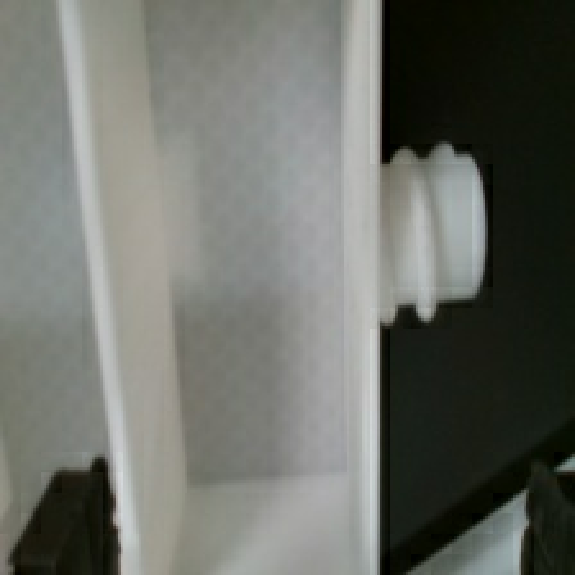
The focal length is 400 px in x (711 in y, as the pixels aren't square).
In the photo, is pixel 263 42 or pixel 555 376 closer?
pixel 263 42

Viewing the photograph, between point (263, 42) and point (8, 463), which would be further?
point (8, 463)

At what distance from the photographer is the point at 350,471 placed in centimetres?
15.2

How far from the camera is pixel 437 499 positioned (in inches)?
6.19

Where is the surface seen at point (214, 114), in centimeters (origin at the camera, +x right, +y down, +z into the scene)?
(-2.5, -3.1, 13.1)

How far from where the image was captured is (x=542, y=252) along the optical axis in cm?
13.8

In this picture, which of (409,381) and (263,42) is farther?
(409,381)

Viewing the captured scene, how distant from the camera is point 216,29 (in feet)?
0.412

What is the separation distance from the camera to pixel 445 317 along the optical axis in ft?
0.470

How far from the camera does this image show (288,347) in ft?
0.479

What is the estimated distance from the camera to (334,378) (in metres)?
0.148

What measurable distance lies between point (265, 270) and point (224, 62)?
1.60 inches

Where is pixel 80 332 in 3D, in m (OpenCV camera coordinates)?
(-0.075, 0.010, 0.146)

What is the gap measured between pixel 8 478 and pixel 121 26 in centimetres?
10.9

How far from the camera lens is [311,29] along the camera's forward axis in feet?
0.411

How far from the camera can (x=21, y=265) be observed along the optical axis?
0.463 ft

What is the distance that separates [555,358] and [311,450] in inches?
3.53

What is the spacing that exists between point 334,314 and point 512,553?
0.268 feet

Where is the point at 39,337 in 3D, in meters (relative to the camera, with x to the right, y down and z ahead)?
(-0.090, 0.011, 0.146)

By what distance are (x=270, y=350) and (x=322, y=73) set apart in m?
0.057
